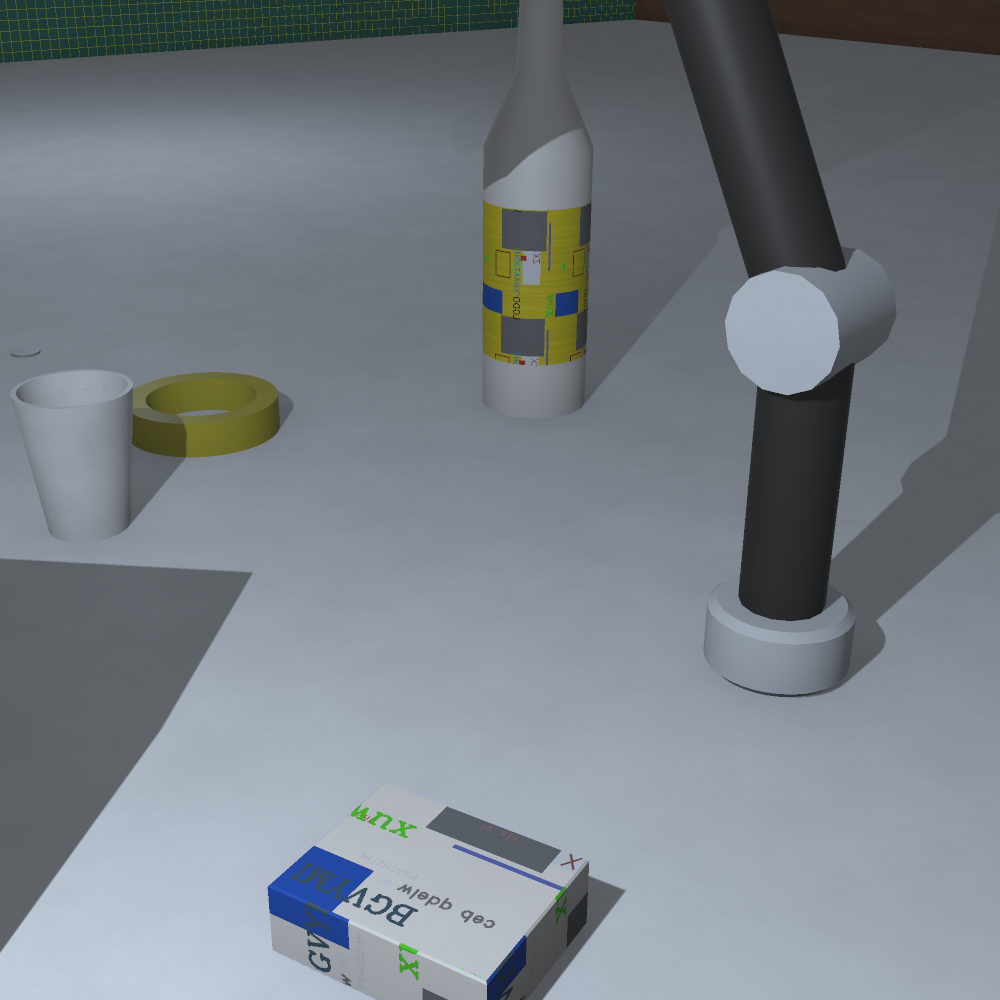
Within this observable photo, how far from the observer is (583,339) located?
970 millimetres

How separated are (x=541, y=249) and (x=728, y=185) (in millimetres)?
353

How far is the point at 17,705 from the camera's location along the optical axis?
624mm

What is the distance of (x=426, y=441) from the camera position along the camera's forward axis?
92.8 centimetres

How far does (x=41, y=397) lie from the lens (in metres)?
0.786

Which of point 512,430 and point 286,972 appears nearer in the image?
point 286,972

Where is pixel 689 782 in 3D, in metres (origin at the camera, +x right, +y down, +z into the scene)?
(0.081, 0.120, 0.574)

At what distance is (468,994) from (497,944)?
0.73 inches

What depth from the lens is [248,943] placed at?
0.484 m

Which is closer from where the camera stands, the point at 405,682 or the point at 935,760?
the point at 935,760

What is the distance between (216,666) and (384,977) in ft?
0.789

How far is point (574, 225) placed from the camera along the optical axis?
923 mm

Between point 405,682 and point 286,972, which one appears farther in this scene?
point 405,682

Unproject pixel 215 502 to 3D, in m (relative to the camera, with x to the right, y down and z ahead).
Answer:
(-0.176, 0.002, 0.833)

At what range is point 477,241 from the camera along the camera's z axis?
57.62 inches

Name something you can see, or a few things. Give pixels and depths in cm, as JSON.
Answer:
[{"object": "coin", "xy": [25, 352], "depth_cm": 109.3}]

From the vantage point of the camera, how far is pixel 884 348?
3.701 feet

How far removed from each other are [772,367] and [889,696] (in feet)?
0.571
